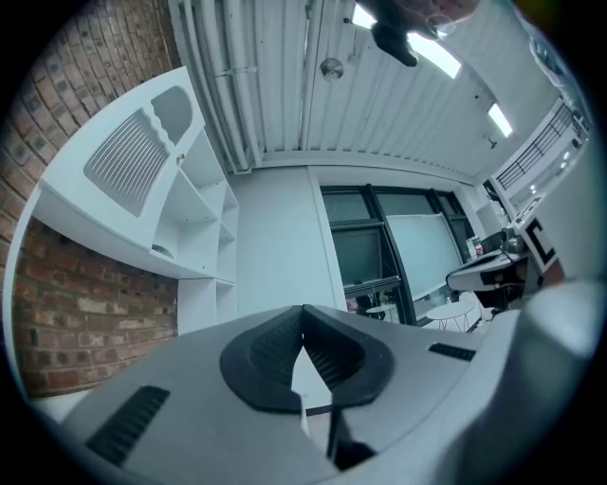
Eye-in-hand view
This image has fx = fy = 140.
The nearer to the camera, of pixel (339, 248) and pixel (238, 288), is pixel (238, 288).
Between pixel (283, 248) and pixel (240, 305), the lens is nearest to pixel (240, 305).
distance from pixel (339, 248) to pixel (240, 305) is roughly 1.22 metres
